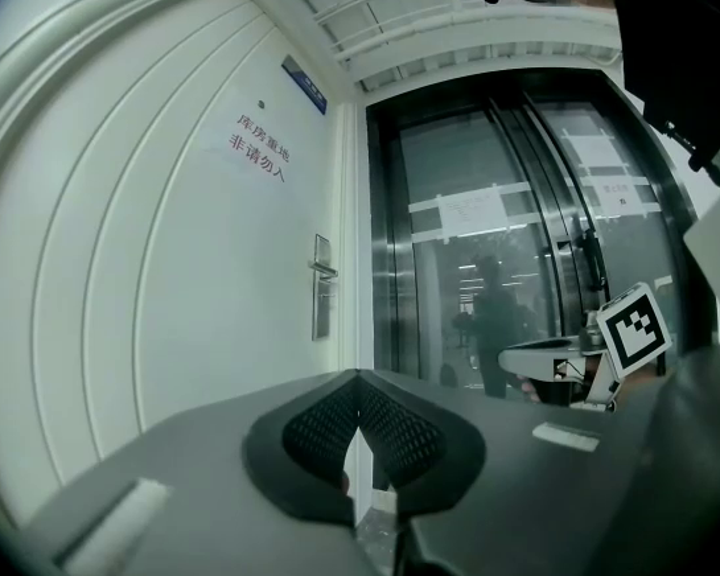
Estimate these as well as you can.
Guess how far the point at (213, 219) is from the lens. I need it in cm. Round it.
32 centimetres
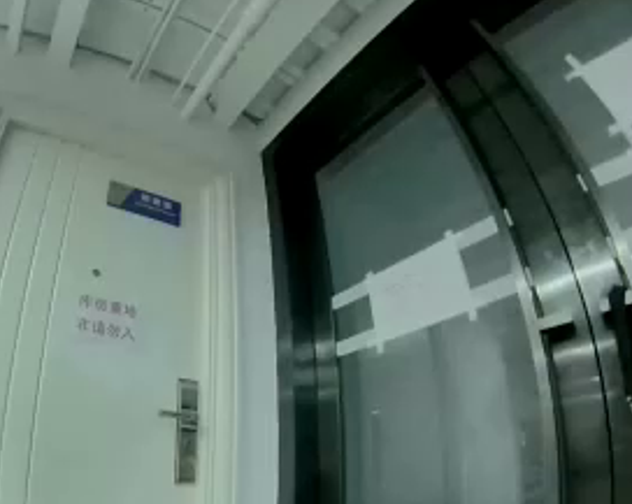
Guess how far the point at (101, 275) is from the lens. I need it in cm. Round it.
93 centimetres
